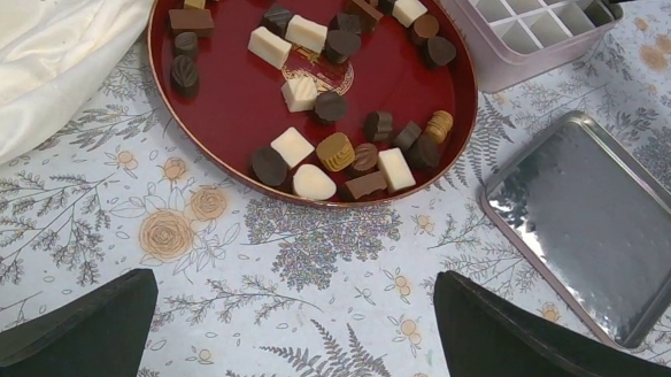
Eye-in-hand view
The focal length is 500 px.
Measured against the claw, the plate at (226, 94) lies left.
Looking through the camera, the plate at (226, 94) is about 42.4 cm away.
